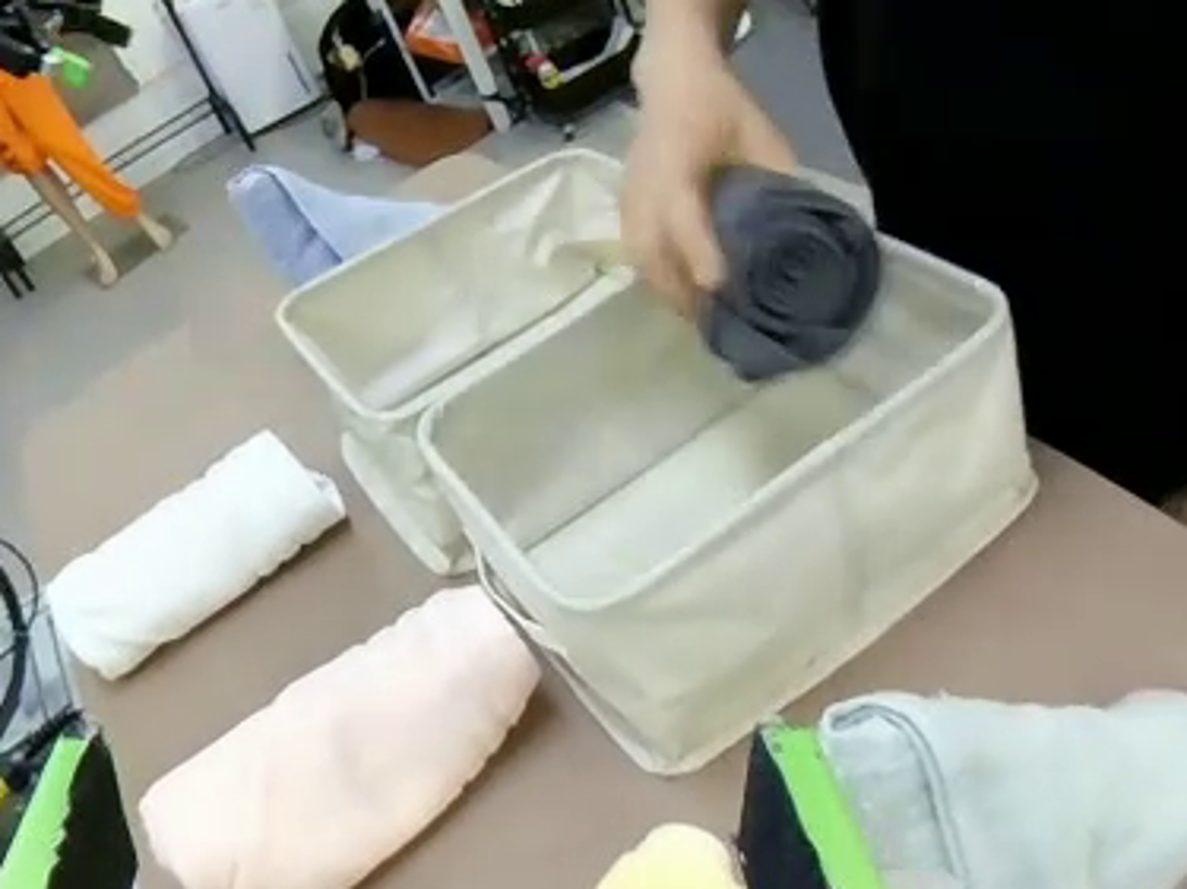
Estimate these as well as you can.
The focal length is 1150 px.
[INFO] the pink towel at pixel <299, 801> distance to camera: 23in
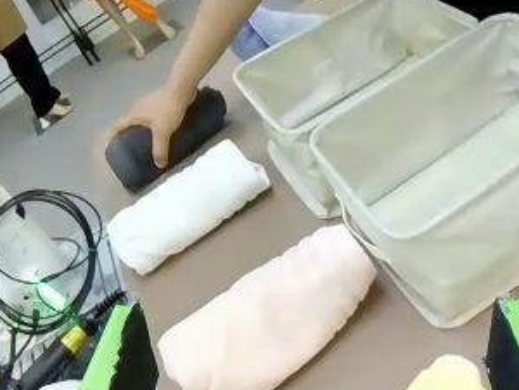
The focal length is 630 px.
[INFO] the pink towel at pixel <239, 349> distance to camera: 23in
